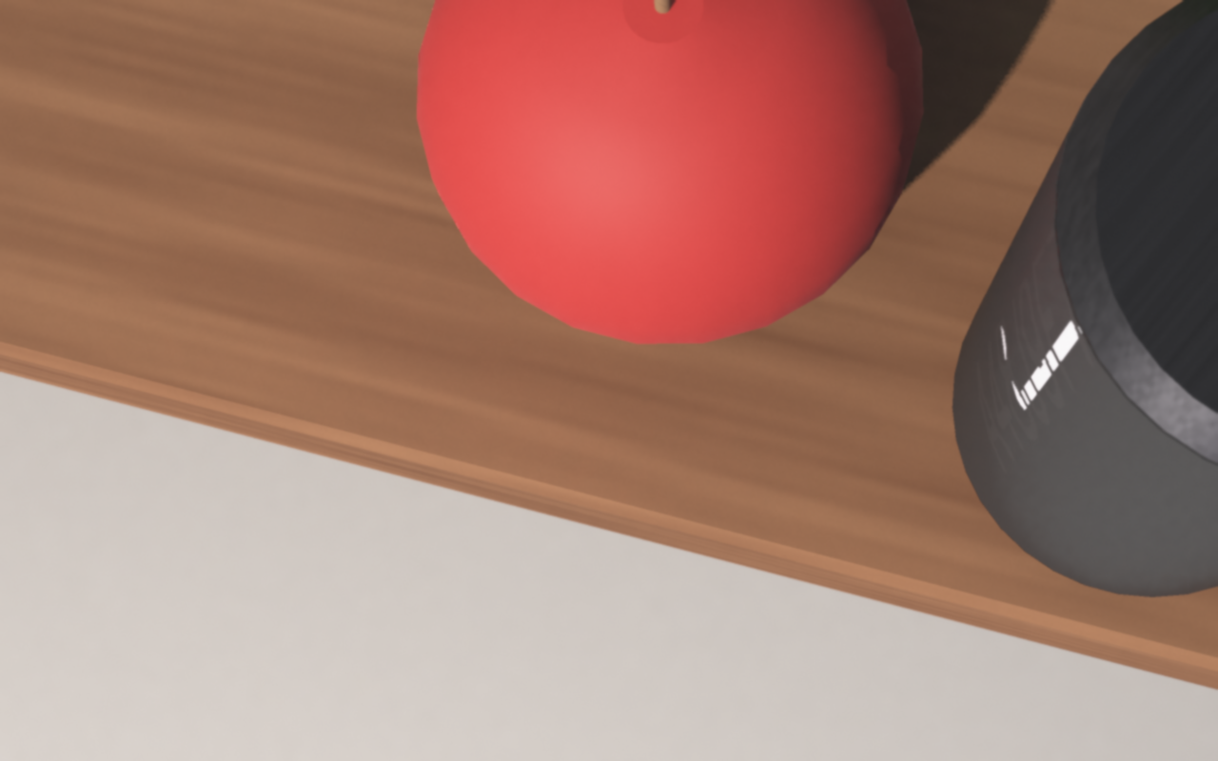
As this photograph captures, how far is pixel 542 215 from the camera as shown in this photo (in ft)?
1.026

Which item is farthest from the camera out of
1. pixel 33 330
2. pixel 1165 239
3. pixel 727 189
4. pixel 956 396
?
pixel 33 330

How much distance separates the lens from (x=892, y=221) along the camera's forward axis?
14.71 inches

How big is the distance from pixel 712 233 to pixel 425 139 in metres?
0.053

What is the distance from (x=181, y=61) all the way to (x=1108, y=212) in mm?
202

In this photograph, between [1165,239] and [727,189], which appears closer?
[1165,239]

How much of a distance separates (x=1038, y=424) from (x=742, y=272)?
52 millimetres

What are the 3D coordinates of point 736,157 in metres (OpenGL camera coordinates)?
(0.019, 0.033, -0.304)

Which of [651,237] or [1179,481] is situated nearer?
[1179,481]

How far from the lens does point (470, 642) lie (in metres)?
1.163

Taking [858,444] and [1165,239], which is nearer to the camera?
[1165,239]

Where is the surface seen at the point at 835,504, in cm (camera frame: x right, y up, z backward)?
(4.0, -2.2, -36.4)

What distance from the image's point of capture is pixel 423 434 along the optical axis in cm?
37.0

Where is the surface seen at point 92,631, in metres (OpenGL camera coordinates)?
(-0.292, -0.142, -1.176)

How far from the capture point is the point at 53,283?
1.245 feet

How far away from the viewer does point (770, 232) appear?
0.312 metres

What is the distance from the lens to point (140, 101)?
0.386m

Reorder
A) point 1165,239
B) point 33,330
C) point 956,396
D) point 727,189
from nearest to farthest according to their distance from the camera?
1. point 1165,239
2. point 727,189
3. point 956,396
4. point 33,330

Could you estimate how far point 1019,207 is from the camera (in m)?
0.373

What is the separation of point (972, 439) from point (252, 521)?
34.78 inches

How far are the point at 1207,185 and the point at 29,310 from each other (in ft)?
0.725

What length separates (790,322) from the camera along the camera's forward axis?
0.371 meters

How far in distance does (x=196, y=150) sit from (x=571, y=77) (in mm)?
106
